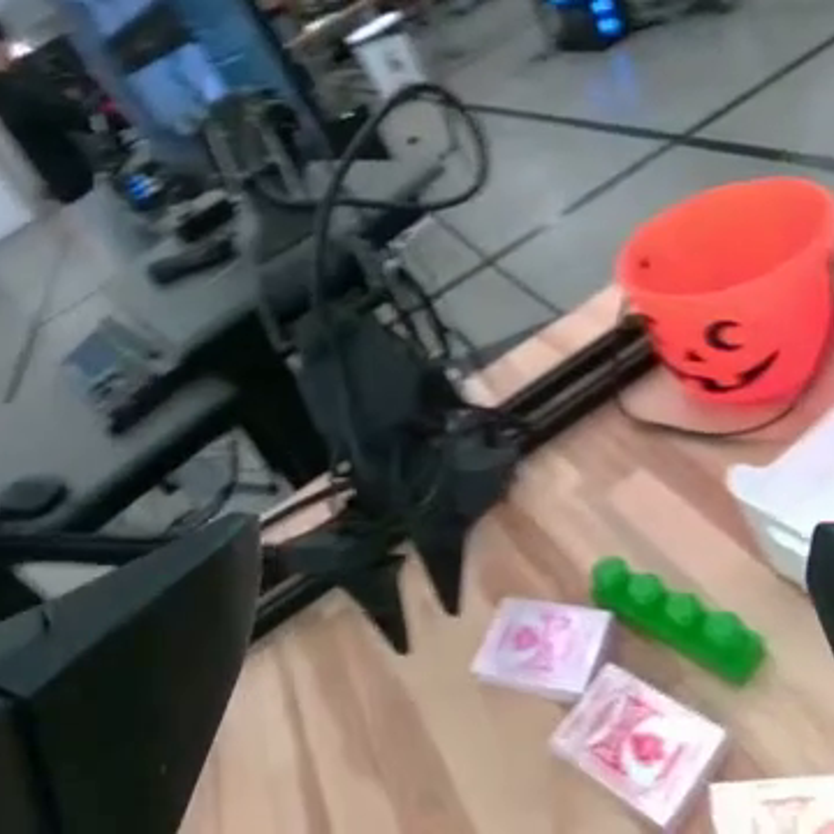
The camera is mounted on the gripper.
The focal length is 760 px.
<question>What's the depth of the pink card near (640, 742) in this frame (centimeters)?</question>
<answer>45.6 centimeters</answer>
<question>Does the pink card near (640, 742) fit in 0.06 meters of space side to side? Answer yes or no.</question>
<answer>no</answer>
